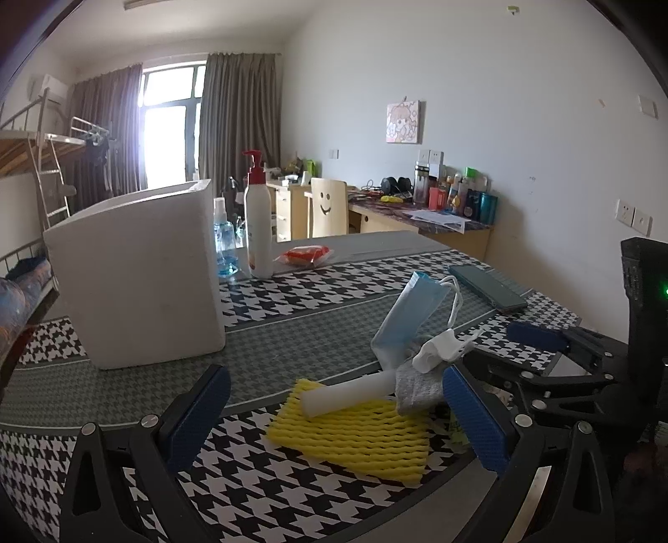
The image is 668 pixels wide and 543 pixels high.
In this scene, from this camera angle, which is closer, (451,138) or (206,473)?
(206,473)

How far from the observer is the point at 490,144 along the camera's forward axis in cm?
93.7

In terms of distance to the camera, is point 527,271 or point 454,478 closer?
point 454,478

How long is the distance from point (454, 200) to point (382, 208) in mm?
368

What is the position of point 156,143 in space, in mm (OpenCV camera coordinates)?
(-2508, -2064, 2486)

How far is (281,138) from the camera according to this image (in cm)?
320.0

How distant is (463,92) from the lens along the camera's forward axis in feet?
3.05

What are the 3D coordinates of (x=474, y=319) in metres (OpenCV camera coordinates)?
(0.191, 0.039, 0.320)

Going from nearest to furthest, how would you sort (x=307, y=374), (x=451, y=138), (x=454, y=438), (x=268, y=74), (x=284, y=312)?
(x=454, y=438)
(x=307, y=374)
(x=284, y=312)
(x=451, y=138)
(x=268, y=74)

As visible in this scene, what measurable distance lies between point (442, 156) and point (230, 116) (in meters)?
3.07

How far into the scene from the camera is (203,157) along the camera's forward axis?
111.92 inches

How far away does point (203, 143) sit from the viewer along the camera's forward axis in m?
2.75

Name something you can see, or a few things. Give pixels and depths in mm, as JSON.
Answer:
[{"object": "blue spray bottle", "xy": [223, 242], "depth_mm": 372}, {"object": "grey cloth", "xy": [417, 386], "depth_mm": 165}, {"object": "white foam roll", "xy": [346, 395], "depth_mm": 183}, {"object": "white box", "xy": [138, 275], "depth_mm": 169}, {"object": "checked tablecloth", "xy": [292, 292], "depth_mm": 361}, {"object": "red packet", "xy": [302, 255], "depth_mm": 436}]

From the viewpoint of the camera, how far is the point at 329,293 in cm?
36.4

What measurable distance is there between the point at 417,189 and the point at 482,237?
1.369 ft

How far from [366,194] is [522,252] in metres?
0.89

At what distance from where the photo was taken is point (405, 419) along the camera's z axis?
169 mm

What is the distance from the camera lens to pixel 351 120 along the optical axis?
1.80m
